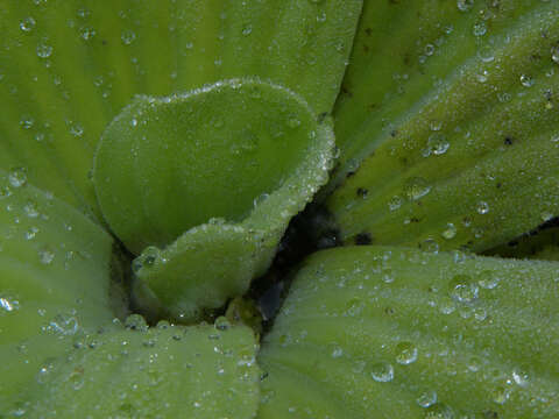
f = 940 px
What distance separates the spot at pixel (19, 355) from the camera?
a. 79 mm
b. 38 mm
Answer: a.
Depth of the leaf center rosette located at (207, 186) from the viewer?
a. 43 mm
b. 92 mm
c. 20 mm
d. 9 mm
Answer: b.
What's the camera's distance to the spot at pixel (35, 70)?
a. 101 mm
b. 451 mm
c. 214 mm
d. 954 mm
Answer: a.
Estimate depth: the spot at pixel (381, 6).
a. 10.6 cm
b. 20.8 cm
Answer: a.
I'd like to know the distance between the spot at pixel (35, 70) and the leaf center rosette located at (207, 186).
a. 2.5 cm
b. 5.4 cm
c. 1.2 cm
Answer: a.
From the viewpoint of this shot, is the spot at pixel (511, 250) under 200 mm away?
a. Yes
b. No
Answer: a.
